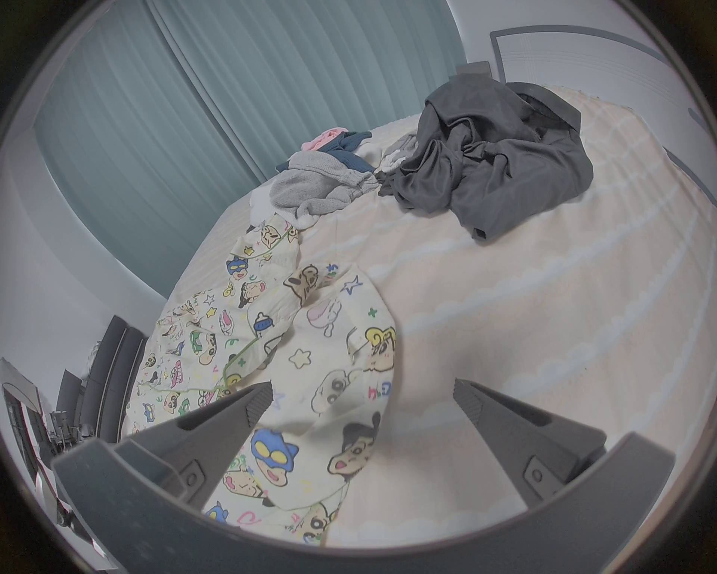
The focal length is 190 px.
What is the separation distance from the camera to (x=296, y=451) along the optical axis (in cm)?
9.2

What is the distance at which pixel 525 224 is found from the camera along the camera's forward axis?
16.7 centimetres

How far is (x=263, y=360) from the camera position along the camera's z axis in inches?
7.03

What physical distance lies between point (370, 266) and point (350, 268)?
33 mm

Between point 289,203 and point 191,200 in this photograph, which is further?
point 191,200

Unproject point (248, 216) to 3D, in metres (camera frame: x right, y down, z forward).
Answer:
(-0.401, -0.257, 0.625)

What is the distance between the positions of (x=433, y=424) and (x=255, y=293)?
0.273 metres

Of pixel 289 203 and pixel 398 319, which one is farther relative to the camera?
pixel 289 203

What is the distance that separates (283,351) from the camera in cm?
19.4

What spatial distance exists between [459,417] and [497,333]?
0.069 meters

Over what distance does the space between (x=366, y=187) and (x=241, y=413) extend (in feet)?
1.242

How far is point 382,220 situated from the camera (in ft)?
0.890

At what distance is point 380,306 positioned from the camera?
15.9 centimetres

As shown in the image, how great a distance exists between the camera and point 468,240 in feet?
0.623

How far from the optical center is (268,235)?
328 millimetres

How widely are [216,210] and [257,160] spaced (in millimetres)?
501

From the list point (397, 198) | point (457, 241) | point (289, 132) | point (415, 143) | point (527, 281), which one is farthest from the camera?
point (289, 132)

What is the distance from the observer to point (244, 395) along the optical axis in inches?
2.72

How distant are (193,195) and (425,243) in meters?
1.642

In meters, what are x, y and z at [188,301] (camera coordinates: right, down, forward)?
(-0.375, 0.030, 0.341)

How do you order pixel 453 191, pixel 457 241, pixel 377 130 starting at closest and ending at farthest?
pixel 457 241 → pixel 453 191 → pixel 377 130

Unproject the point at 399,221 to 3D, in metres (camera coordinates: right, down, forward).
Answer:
(0.056, -0.090, 0.254)

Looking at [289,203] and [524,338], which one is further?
[289,203]
